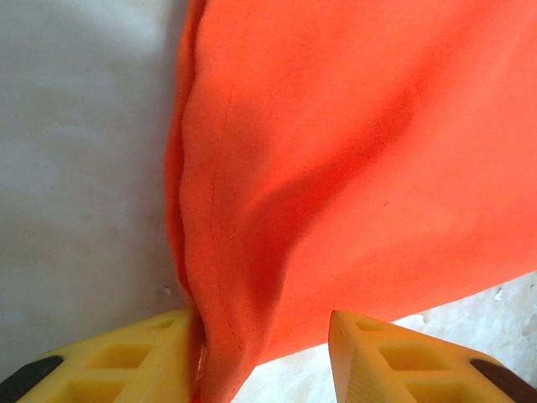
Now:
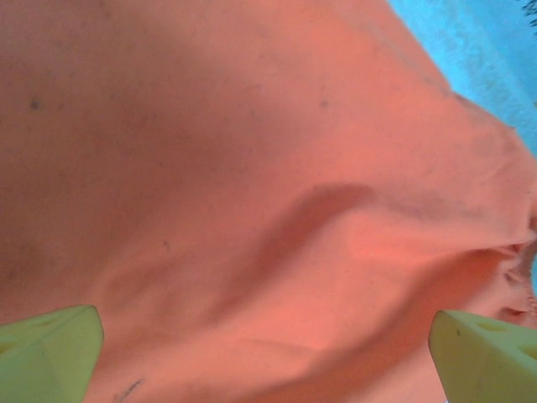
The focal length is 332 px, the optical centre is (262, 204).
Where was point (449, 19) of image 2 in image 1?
out of view
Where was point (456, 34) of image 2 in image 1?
out of view
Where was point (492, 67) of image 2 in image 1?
out of view
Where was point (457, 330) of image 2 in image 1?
on the gripper
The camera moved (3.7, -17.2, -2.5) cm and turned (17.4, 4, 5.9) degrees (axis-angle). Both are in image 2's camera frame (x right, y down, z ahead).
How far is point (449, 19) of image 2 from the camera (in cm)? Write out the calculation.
Same point in image 1: out of view, so can't triangulate
Depth ~ 38.7 cm
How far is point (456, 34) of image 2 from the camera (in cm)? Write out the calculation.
Same point in image 1: out of view, so can't triangulate
Depth ~ 39.7 cm
